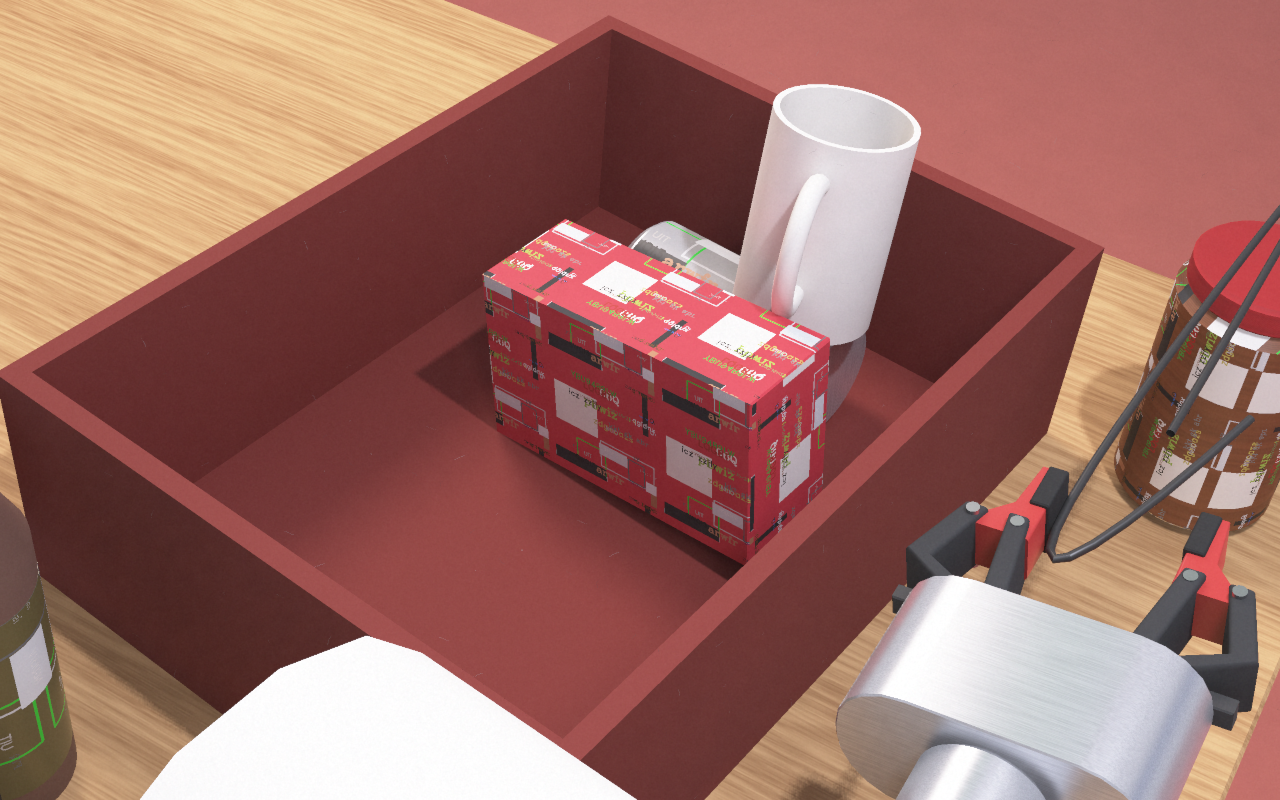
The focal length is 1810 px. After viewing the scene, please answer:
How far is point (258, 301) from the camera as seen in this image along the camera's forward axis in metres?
0.83

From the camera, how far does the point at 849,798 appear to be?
756 mm

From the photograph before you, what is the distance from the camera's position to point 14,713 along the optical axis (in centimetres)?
67.9

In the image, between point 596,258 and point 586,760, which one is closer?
point 586,760

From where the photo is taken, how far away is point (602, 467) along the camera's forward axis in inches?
33.76

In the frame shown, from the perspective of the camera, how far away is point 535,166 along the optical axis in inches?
38.31

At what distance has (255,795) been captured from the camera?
28.6 cm

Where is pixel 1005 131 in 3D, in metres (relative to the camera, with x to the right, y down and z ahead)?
(0.466, -0.343, 2.312)

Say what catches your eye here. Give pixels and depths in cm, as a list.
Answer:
- mug (826, 207): 80.9 cm

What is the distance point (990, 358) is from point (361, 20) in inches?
22.38

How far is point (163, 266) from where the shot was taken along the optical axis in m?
0.98

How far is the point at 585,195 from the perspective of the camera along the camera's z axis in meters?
1.03

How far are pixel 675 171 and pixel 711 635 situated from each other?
0.39 meters

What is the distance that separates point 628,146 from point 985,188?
1.28 meters

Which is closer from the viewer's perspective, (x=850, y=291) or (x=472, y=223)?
(x=850, y=291)

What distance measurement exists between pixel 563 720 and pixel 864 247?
25.1 centimetres

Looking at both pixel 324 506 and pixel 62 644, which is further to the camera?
pixel 324 506

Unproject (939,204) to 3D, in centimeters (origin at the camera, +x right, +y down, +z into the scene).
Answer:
(14.7, -9.6, 89.2)
